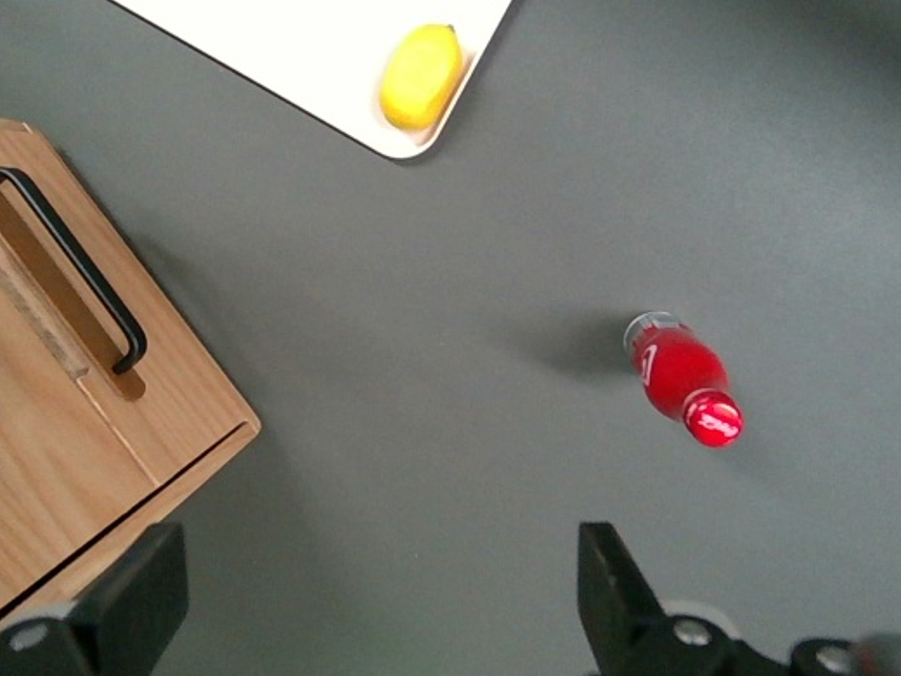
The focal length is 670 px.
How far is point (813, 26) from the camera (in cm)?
48.0
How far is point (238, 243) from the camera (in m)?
0.58
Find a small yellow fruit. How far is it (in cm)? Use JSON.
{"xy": [427, 63], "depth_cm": 48.1}
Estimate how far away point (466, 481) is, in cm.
58.7
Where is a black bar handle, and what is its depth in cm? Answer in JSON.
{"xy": [2, 174], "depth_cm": 45.6}
